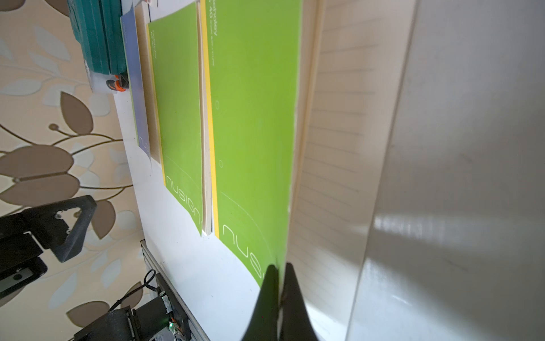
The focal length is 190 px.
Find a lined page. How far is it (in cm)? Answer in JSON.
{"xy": [366, 31], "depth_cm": 7.6}
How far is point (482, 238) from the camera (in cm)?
6.5
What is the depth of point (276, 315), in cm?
6.7
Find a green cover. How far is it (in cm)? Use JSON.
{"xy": [173, 31], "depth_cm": 19.3}
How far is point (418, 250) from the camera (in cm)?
7.8
